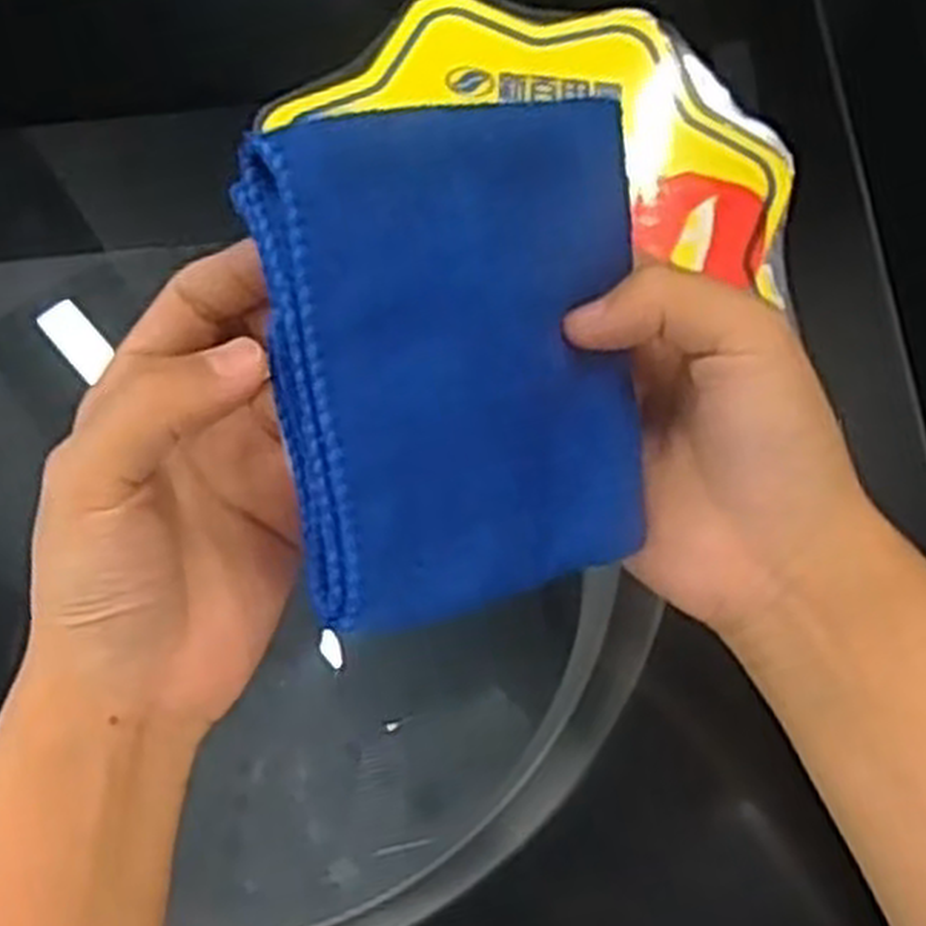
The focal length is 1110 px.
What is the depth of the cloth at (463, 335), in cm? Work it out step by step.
Edge pixels: (427, 108), (427, 627)
True span ≈ 13.7 cm
Apparent span = 627 - 108 = 519 px
Distance = focal length * true span / apparent span = 1110 * 13.7 / 519 = 29.3 cm
